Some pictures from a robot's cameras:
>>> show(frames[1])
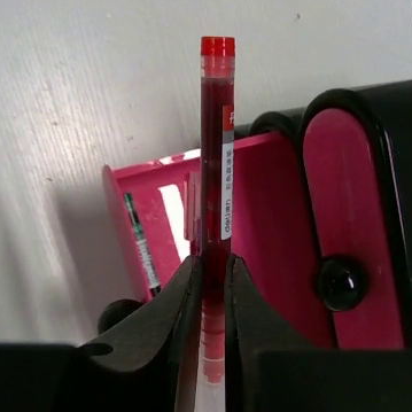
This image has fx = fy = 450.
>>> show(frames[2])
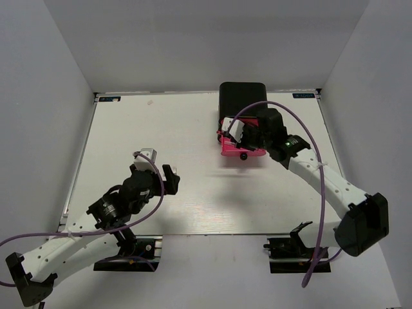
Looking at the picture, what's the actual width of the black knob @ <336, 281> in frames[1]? about 2.5 cm
